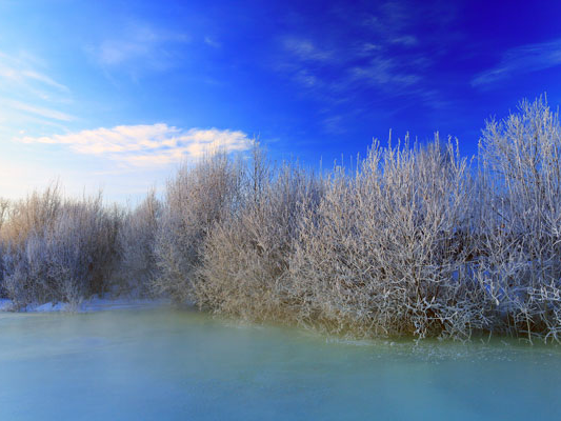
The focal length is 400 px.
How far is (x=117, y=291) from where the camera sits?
55.9 feet

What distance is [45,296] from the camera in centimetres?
1433

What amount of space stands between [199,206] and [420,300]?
8.87 metres

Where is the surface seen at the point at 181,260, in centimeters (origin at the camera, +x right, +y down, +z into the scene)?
(-323, 163, 1299)

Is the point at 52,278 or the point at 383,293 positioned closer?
the point at 383,293

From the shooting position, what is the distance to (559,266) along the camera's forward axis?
776 cm

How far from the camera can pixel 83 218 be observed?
1687 cm

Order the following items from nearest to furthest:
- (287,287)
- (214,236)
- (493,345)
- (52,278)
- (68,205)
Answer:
(493,345) < (287,287) < (214,236) < (52,278) < (68,205)

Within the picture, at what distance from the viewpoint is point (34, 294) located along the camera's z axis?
14.0m

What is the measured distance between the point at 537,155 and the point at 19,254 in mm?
17020

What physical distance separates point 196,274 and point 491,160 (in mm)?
8475

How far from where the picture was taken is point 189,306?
1411 centimetres

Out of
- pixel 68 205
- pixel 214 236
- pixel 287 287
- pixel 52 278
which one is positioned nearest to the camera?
pixel 287 287

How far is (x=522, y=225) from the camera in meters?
8.01

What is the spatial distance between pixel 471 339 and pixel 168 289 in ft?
31.3

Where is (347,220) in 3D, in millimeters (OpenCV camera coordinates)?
(1355, 202, 8143)

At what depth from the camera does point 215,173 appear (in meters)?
15.3

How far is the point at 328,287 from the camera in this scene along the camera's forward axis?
8.12 metres

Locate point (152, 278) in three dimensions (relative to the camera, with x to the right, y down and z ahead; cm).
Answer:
(-511, 270, 1578)

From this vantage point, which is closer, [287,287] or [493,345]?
[493,345]

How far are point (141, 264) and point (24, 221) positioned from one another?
20.5 feet

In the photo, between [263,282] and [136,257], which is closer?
[263,282]

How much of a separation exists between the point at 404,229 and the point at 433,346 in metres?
2.13
